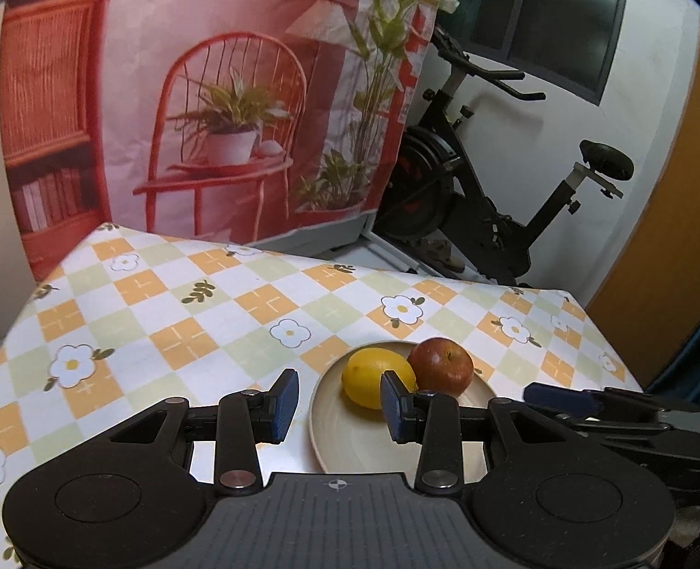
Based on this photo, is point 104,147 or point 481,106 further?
point 481,106

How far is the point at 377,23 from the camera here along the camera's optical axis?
2.655 feet

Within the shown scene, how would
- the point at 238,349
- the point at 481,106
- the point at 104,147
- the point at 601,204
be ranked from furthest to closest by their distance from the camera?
1. the point at 481,106
2. the point at 601,204
3. the point at 104,147
4. the point at 238,349

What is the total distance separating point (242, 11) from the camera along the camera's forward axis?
53.7 centimetres

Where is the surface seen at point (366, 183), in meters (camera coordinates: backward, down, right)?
(-1.230, -0.371, 0.061)

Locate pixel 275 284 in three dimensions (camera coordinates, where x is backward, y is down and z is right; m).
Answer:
(-0.425, -0.001, -0.093)

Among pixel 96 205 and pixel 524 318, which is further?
pixel 96 205

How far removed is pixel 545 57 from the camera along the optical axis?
3.618 feet

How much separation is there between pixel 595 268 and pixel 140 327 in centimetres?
156.0

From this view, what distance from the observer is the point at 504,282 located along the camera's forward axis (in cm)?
127.4

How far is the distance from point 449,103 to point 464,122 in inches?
9.45

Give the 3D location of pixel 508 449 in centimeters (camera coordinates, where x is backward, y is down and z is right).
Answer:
(-6.6, 3.7, 3.7)

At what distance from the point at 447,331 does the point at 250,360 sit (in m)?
0.249

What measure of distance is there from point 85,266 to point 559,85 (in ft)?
5.544

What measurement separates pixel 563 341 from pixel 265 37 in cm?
85.9

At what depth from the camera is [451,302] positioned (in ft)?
1.592

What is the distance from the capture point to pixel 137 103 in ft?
1.671

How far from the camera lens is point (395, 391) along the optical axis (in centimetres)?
12.1

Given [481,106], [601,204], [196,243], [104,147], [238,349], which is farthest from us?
[481,106]

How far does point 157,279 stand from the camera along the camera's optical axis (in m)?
0.377

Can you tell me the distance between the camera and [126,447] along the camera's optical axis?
0.197 feet

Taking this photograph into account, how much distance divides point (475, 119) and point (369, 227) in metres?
0.707

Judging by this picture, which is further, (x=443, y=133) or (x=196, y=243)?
(x=443, y=133)
